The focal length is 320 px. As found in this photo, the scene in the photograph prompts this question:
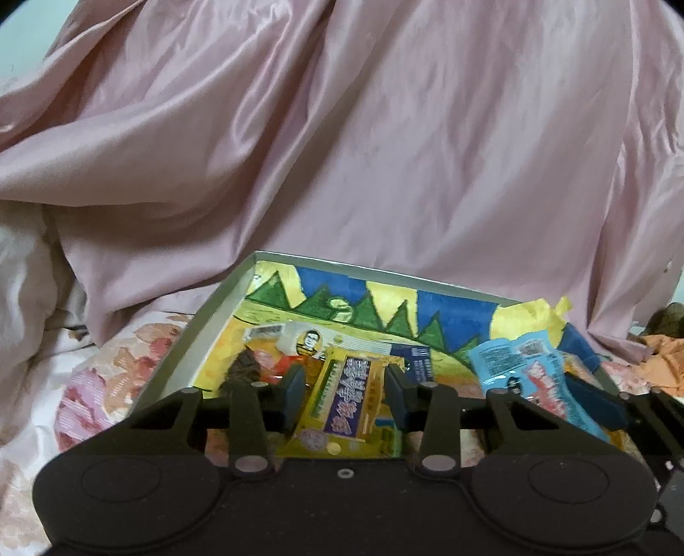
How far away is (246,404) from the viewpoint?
0.083m

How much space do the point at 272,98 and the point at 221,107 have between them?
0.169ft

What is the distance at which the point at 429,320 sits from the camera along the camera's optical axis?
0.320 metres

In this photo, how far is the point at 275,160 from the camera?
288mm

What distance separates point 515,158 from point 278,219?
0.315 m

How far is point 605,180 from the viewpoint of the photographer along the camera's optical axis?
0.384 meters

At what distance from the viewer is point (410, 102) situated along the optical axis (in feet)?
1.176

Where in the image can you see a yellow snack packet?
[346, 406]

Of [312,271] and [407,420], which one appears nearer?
[407,420]

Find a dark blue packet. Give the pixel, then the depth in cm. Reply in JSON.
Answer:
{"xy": [417, 359], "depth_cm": 24.8}

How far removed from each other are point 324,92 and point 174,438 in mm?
295

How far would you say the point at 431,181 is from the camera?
0.382 meters

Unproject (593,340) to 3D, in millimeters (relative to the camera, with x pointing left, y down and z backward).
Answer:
(-474, 88, -470)

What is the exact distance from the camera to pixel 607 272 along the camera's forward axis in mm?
448

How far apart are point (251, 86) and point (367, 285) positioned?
0.230 meters

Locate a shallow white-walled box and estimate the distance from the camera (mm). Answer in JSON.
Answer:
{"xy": [205, 317], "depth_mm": 220}

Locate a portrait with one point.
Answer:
(311,343)

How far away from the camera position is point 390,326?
302 mm

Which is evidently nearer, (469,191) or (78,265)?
(78,265)

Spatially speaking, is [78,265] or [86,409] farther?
[78,265]

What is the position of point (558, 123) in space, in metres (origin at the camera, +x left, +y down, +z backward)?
(-0.278, -0.223, -0.304)
